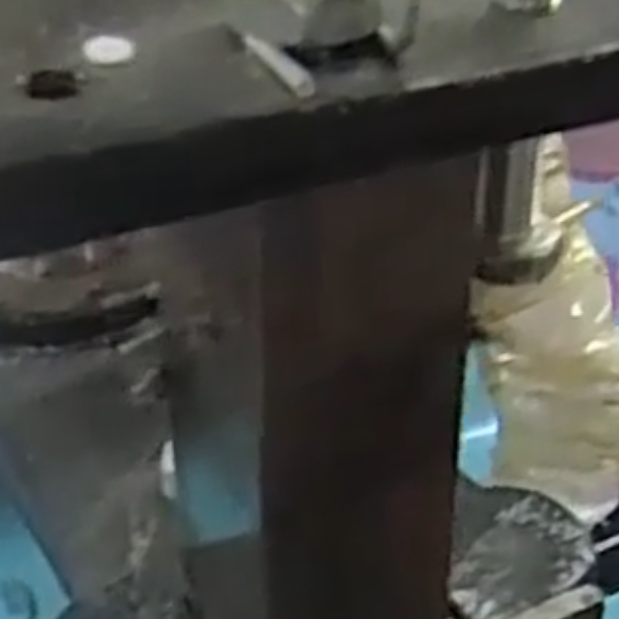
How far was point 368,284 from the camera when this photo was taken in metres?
0.156

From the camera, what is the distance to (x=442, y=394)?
0.577 ft

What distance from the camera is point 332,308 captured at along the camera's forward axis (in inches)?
6.15

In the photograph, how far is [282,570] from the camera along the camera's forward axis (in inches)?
6.90

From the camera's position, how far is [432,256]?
0.160 metres

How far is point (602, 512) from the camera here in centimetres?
29.6

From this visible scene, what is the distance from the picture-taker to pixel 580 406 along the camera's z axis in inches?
11.62

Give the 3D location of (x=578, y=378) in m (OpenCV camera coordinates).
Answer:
(0.059, 0.015, 0.294)

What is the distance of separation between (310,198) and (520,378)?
0.162 meters

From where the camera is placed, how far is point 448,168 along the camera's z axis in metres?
0.156

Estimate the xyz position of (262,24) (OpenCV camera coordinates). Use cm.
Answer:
(-0.5, -3.0, 14.6)

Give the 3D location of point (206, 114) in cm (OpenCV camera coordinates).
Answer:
(-1.0, -1.9, 13.7)

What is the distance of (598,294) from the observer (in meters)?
0.299
